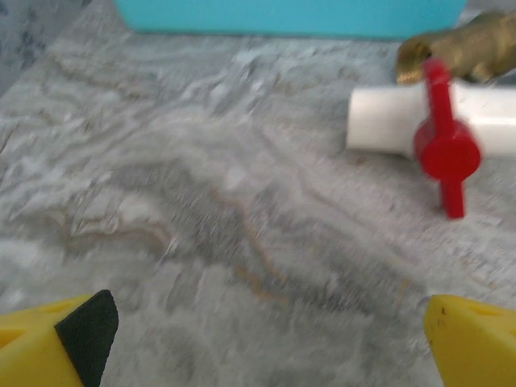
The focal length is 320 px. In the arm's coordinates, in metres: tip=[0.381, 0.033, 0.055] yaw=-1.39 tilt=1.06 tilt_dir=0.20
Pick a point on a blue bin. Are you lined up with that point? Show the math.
Blue bin: pixel (373, 19)
Where the gripper would land if lowered vertically: (271, 339)
Error right in the picture: about 0.073 m
Error up in the picture: about 0.192 m
Picture right, in the arm's axes = (cos(yaw), sin(yaw)) = (cos(-1.39), sin(-1.39)) = (0.180, -0.984)
Picture up, in the arm's axes = (-sin(yaw), cos(yaw)) = (0.984, 0.180)
Move = error right * picture right + error up * picture up = 0.073 * (0.180, -0.984) + 0.192 * (0.984, 0.180) = (0.202, -0.037) m
New position = tip + move = (0.381, 0.033) + (0.202, -0.037) = (0.583, -0.004) m
Length of the move = sqrt(0.202^2 + (-0.037)^2) = 0.205 m
Lined up (within 0.02 m)? 0.205 >= 0.02, so no
